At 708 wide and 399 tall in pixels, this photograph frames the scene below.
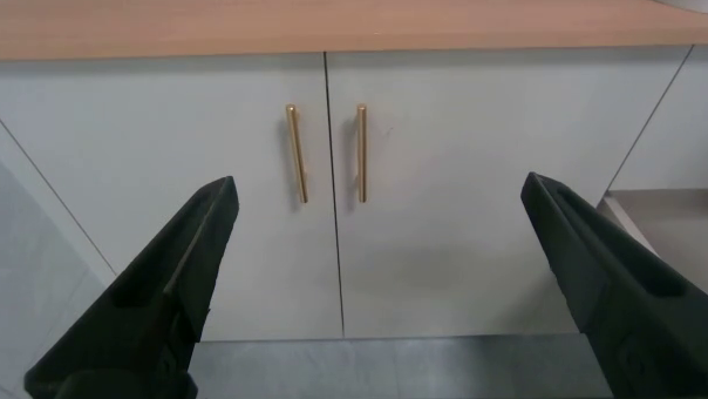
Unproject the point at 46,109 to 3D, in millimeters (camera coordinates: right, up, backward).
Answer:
(-343, 100, -424)

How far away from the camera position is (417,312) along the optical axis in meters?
0.727

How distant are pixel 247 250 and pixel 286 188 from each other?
14.7cm

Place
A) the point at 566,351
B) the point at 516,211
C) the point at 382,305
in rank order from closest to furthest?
1. the point at 516,211
2. the point at 382,305
3. the point at 566,351

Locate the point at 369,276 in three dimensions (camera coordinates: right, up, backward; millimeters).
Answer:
(26, -128, -638)

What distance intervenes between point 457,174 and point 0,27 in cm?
50.4

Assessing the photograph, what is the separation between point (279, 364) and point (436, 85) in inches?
29.07

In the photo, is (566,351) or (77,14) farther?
(566,351)

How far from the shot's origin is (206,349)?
904 millimetres

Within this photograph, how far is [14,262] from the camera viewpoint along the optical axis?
0.489 meters

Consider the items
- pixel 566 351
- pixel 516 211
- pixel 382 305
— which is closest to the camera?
pixel 516 211

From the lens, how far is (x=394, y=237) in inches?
22.59

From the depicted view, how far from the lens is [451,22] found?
365mm

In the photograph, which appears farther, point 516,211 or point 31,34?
point 516,211

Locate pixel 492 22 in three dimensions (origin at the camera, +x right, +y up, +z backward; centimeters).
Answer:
(13.2, 16.8, -36.3)

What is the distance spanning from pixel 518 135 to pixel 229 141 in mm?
341

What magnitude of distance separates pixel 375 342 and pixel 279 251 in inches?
17.68

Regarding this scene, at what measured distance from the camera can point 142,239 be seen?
0.568 m

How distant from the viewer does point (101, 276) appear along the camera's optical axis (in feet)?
2.082

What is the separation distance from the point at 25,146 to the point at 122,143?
0.394 feet

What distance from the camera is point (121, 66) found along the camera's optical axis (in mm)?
387

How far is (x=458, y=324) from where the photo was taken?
0.766m

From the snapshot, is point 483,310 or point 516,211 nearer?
point 516,211
